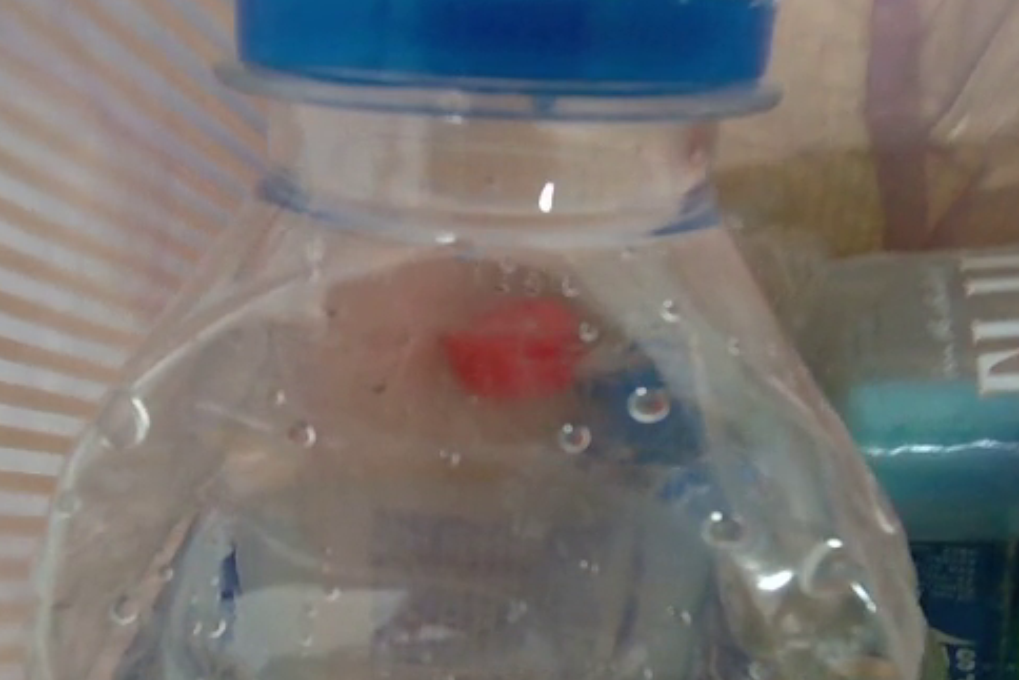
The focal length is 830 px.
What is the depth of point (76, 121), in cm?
10.4
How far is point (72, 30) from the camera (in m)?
0.10
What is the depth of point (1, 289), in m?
0.10
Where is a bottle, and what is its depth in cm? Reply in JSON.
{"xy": [963, 363], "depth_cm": 15.0}
